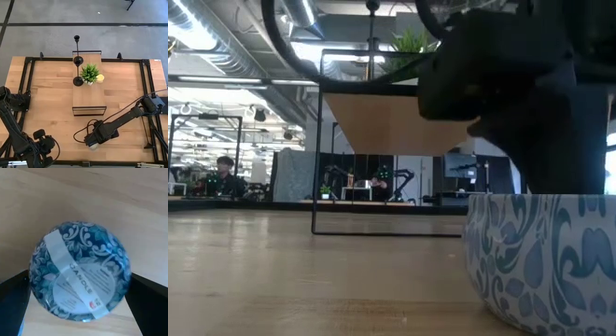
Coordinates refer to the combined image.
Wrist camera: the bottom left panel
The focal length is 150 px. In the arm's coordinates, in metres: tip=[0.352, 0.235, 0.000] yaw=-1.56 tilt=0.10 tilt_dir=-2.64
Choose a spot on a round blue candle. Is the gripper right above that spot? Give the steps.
Round blue candle: at (78, 269)
Going straight down, the gripper lands at: (78, 276)
Gap right in the picture ≈ -0.004 m
Gap up in the picture ≈ 0.023 m
Picture right, in the arm's axes = (cos(yaw), sin(yaw)) = (cos(-1.56), sin(-1.56)) = (0.011, -1.000)
Picture up, in the arm's axes = (-sin(yaw), cos(yaw)) = (1.000, 0.011)
Move = gap right × picture right + gap up × picture up = -0.004 × (0.011, -1.000) + 0.023 × (1.000, 0.011) = (0.023, 0.004) m
Goal = tip + move = (0.352, 0.235) + (0.023, 0.004) = (0.375, 0.239) m
Length of the move = √(0.023² + 0.004²) = 0.023 m
Lined up (within 0.02 m)? 0.023 ≥ 0.02, so no
